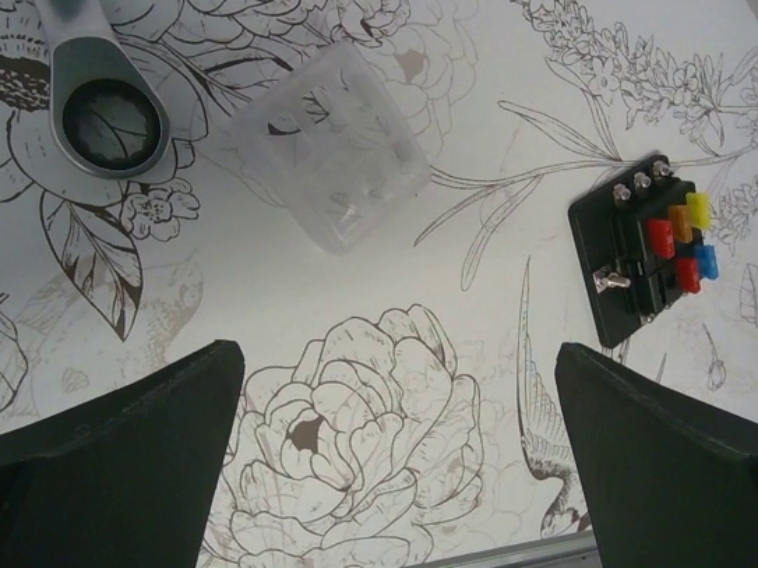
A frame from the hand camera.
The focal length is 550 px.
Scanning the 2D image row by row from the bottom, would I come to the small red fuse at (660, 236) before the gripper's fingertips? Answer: no
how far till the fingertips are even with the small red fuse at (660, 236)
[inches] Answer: about 4.2 inches
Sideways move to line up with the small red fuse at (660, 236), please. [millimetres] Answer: right: 132 millimetres
